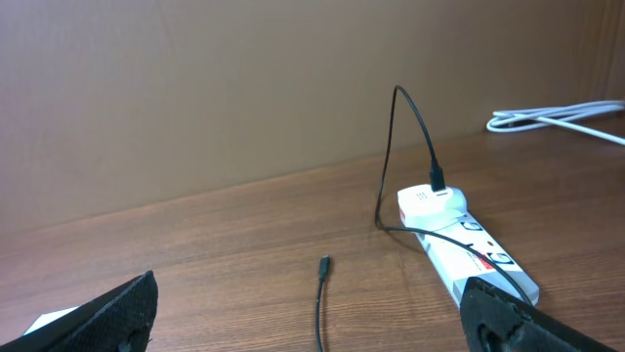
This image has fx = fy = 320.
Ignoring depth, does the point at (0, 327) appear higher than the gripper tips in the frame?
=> No.
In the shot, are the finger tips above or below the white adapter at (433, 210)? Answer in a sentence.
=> In the shot, the finger tips are below the white adapter at (433, 210).
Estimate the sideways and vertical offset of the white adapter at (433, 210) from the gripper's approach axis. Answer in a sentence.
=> You'd move 129 mm to the right and 101 mm down.
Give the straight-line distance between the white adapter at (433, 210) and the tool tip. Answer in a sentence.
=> Distance is 272 mm.
